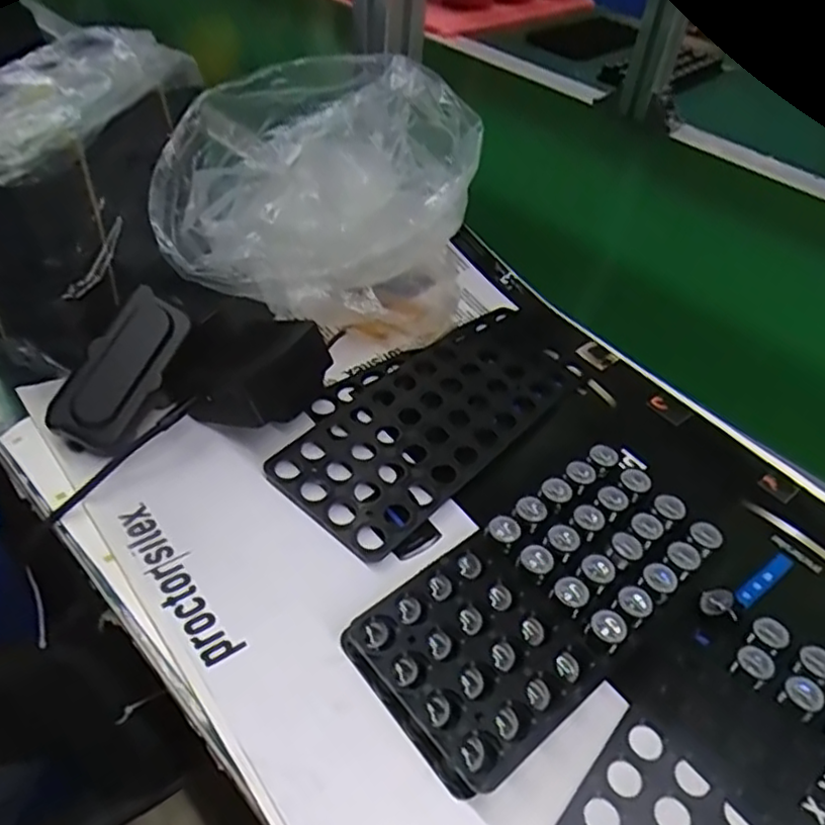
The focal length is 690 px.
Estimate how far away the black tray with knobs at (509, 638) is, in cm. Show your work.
Endpoints: (398, 721), (685, 502)
Physical size ≈ 19.1 cm
Size in pixels = √((685 − 398)² + (721 − 502)²) = 361 px
Distance = focal length × physical size / size in pixels = 690 × 19.1 / 361 = 36.5 cm
